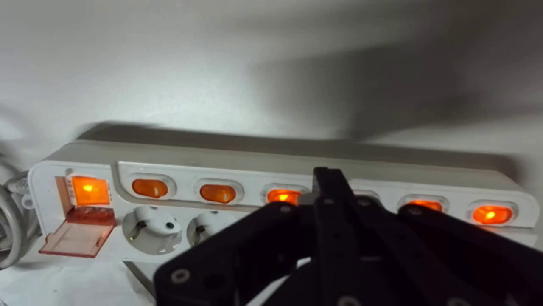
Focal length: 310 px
A gripper closing on the square end switch needs an opening of about 1 in.
The camera's distance to the square end switch comes out to 8 in.
